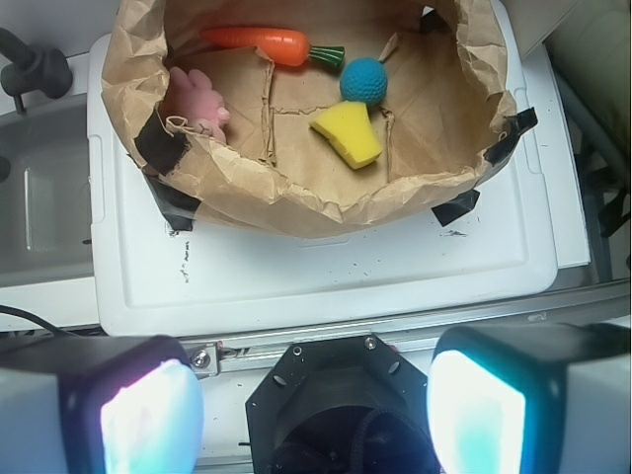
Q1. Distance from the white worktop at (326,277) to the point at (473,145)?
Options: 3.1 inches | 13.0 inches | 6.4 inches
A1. 6.4 inches

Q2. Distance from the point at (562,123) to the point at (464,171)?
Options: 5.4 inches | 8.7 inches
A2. 8.7 inches

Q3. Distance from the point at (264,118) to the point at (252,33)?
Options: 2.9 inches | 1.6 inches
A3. 2.9 inches

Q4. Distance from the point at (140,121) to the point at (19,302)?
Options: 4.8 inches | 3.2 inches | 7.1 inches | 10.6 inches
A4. 10.6 inches

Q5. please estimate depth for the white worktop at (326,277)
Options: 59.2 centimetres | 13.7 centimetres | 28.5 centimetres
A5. 28.5 centimetres

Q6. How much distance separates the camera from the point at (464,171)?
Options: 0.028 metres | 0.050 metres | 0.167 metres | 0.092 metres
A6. 0.167 metres

